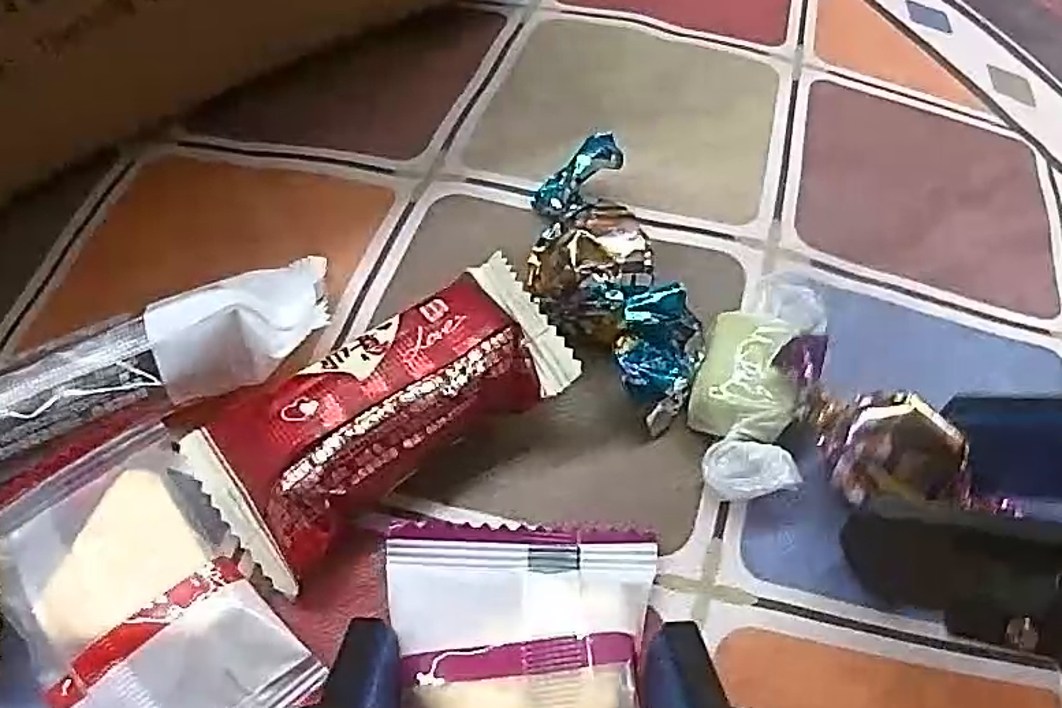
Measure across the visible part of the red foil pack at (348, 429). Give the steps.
Real size ≈ 6.3 cm
Endpoints: (227, 522), (528, 294)
Size in the image = √((528 - 227)² + (522 - 294)²) = 378 px
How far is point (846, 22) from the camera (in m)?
0.218
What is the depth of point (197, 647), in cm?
11.8
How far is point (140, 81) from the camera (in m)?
0.168
